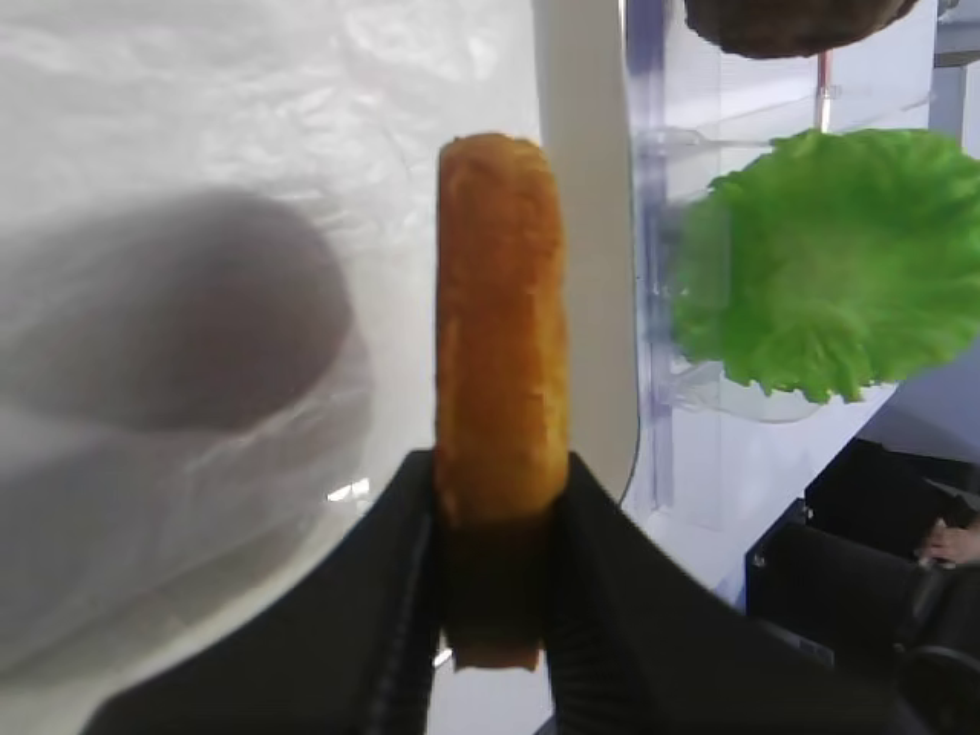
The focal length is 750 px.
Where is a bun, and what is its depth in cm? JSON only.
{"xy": [501, 343], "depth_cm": 10.0}
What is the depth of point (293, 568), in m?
0.197
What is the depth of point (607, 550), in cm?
8.5
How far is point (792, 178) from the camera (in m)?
0.263
